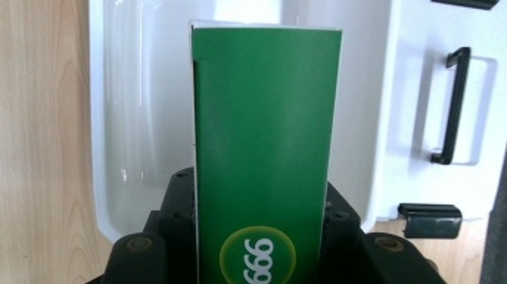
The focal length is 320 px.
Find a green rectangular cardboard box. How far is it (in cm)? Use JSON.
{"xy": [264, 66], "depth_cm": 6.2}
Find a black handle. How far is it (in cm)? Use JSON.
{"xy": [459, 56], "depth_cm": 28.6}
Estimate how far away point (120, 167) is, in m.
0.301
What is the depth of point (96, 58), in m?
0.169
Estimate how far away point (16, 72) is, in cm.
27.6
